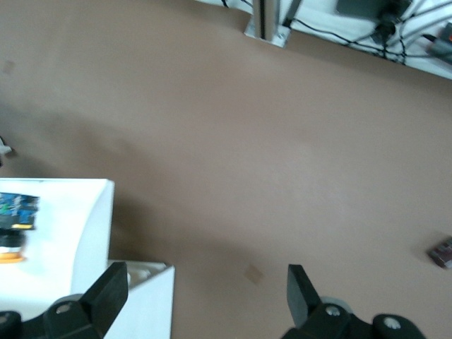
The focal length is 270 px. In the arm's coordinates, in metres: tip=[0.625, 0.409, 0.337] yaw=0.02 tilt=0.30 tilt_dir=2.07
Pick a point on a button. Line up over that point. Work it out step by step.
Button: at (11, 257)
Going straight down, the gripper lands at: (247, 231)
Error right in the picture ≈ -0.269 m
Error up in the picture ≈ -0.015 m
Picture right, in the arm's axes = (cos(yaw), sin(yaw)) = (cos(0.02), sin(0.02)) = (1.000, 0.020)
Picture up, in the arm's axes = (-sin(yaw), cos(yaw)) = (-0.020, 1.000)
Move = error right × picture right + error up × picture up = -0.269 × (1.000, 0.020) + (-0.015) × (-0.020, 1.000) = (-0.269, -0.020) m
Goal = tip + move = (0.625, 0.409) + (-0.269, -0.020) = (0.356, 0.389) m
Distance to move = √((-0.269)² + (-0.020)²) = 0.270 m
Already lined up (within 0.02 m)? 0.270 ≥ 0.02, so no
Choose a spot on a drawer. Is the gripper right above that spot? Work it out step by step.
Drawer: at (67, 233)
Going straight down, the gripper lands at: (247, 231)
Error right in the picture ≈ -0.198 m
Error up in the picture ≈ 0.013 m
Picture right, in the arm's axes = (cos(yaw), sin(yaw)) = (cos(0.02), sin(0.02)) = (1.000, 0.020)
Picture up, in the arm's axes = (-sin(yaw), cos(yaw)) = (-0.020, 1.000)
Move = error right × picture right + error up × picture up = -0.198 × (1.000, 0.020) + 0.013 × (-0.020, 1.000) = (-0.198, 0.009) m
Goal = tip + move = (0.625, 0.409) + (-0.198, 0.009) = (0.427, 0.418) m
Distance to move = √((-0.198)² + 0.009²) = 0.198 m
Lined up (within 0.02 m)? 0.198 ≥ 0.02, so no
